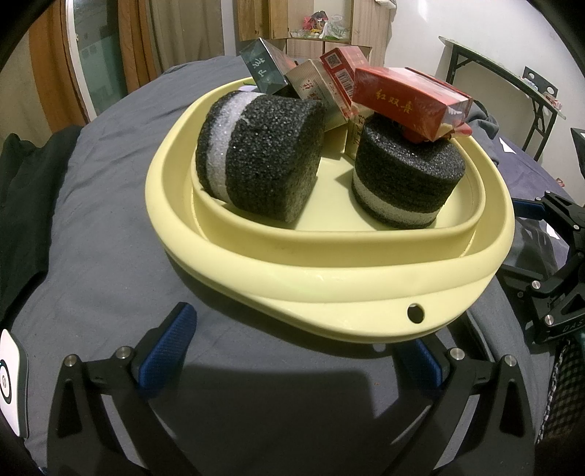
| the point at x=396, y=166 camera depth | 96 mm. |
| the point at x=196, y=375 camera depth | 92 mm. |
| the point at x=313, y=402 camera depth | 86 mm. |
| the point at x=286, y=150 camera depth | 86 mm. |
| the point at x=157, y=277 camera depth | 122 mm. |
| the point at x=334, y=352 camera depth | 100 mm. |
| distance camera to the point at x=146, y=197 | 108 mm. |
| distance the point at x=334, y=352 to the point at x=157, y=277 | 112 mm. |
